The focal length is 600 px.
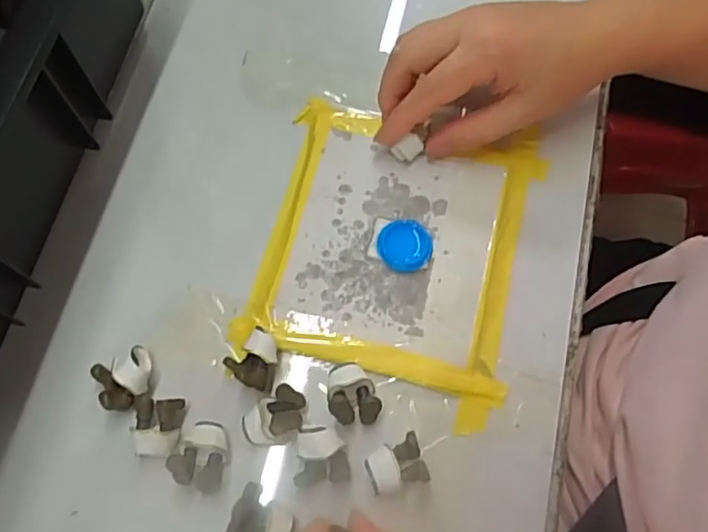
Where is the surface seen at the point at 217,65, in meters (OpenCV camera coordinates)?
(-0.085, -0.124, 0.371)

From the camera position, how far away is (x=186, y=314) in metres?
0.320

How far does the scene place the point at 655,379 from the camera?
11.54 inches

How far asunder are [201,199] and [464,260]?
0.152 meters

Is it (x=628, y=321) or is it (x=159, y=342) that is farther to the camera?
(x=628, y=321)

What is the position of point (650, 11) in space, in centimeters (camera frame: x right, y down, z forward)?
(15.9, -13.6, 32.1)

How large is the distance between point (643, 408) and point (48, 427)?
11.69 inches

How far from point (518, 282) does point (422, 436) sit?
0.099 meters

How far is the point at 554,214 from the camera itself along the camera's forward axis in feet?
1.134

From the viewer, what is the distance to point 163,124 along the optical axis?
35.3 cm

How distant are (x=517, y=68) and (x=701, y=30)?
11.1 centimetres

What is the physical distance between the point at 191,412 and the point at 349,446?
8.1cm

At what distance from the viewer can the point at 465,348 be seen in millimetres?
314

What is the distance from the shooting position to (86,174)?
0.349m

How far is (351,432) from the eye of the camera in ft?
0.970

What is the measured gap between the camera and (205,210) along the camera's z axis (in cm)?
34.0

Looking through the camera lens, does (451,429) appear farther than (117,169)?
No

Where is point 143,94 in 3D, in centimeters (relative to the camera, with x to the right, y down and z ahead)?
(-13.1, -10.7, 37.2)

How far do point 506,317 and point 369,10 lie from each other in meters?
0.231

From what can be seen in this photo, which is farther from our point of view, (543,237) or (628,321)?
(628,321)

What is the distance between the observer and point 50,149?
0.318 meters

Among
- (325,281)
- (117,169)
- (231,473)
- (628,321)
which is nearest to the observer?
(231,473)

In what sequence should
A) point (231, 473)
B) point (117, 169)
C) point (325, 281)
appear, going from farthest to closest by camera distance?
1. point (117, 169)
2. point (325, 281)
3. point (231, 473)
